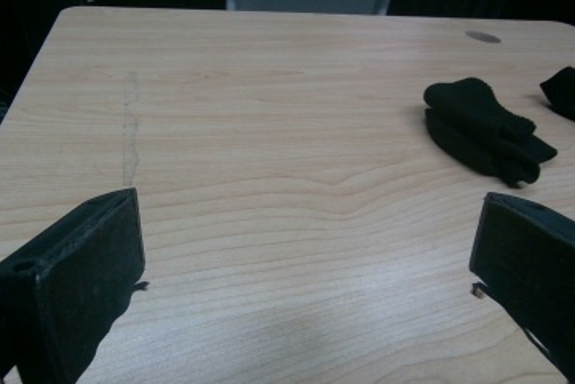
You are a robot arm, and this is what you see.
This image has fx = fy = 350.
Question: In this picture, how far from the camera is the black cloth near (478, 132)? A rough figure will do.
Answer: I'd estimate 9 inches.

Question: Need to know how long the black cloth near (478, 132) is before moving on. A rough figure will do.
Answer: About 4 inches.

